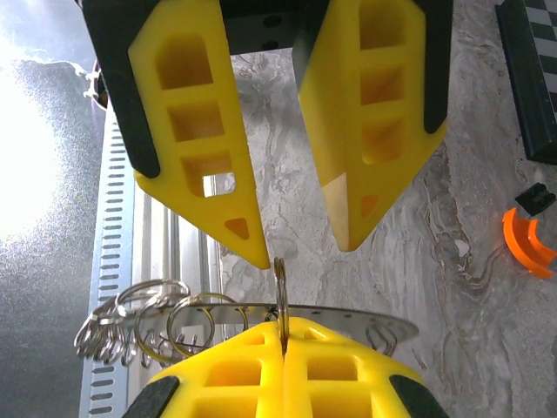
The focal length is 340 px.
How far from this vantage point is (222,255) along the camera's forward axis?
37.0 cm

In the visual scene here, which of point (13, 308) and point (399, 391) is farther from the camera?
point (13, 308)

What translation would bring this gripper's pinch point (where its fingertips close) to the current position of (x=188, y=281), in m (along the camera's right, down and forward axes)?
(-0.096, 0.040, 0.261)

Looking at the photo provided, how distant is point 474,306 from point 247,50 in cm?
38.6

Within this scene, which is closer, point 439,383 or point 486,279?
point 439,383

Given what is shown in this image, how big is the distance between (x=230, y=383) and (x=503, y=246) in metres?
0.452

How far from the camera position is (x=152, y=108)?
72mm

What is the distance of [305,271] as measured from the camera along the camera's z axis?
375 mm

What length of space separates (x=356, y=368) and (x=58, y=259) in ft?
1.222

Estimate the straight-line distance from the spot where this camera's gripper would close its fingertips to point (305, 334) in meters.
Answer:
0.012

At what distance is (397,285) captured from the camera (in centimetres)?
38.1

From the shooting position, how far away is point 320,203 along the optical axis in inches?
16.27

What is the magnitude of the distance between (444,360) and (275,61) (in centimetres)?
44.6

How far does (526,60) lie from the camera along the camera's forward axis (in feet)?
1.752

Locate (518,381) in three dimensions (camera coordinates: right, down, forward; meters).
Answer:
(0.250, 0.180, 0.352)

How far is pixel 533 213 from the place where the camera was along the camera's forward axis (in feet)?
1.446

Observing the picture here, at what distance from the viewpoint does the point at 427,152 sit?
84mm

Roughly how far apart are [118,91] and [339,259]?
1.120 feet

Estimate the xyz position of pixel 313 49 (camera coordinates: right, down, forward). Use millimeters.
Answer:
(10, -47, 99)

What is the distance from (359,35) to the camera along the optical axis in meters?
0.079

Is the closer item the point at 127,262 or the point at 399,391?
the point at 399,391

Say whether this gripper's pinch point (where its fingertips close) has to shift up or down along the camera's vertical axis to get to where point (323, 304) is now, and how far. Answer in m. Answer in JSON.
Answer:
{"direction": "down", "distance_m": 0.066}

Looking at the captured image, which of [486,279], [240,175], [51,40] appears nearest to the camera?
[240,175]

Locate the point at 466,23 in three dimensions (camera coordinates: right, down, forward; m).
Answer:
(0.335, -0.333, 0.604)

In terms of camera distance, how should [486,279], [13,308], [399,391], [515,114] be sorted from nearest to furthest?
[399,391]
[13,308]
[486,279]
[515,114]

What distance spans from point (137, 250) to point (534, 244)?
1.527 ft

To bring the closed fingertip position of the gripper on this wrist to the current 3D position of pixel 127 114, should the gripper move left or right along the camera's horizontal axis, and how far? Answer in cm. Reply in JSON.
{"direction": "left", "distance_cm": 3.3}
